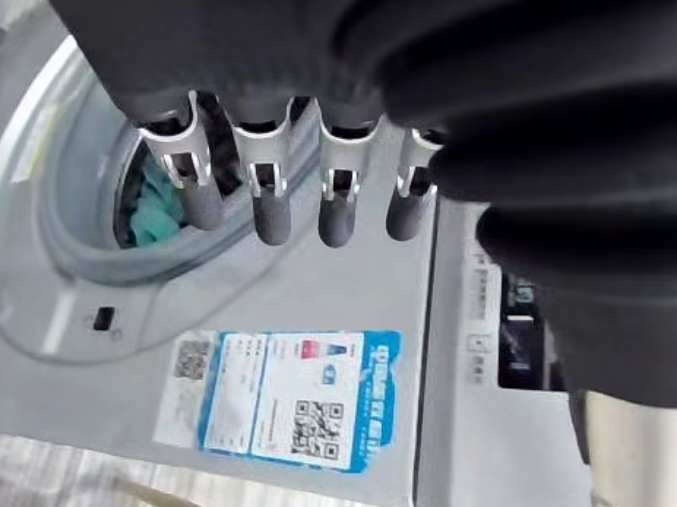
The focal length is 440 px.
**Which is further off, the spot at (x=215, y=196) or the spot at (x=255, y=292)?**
the spot at (x=255, y=292)

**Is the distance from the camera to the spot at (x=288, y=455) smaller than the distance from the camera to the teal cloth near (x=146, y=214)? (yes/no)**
yes

